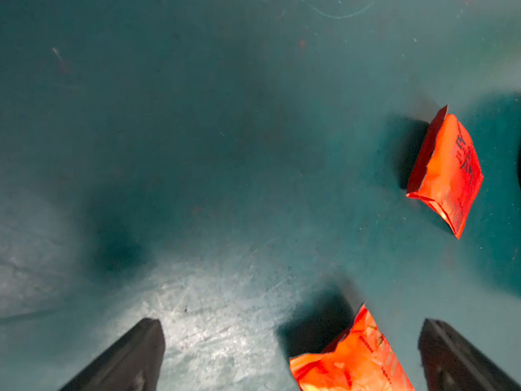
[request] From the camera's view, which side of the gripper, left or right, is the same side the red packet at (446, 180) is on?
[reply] Right
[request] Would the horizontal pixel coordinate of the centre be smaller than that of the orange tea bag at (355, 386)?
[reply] Yes
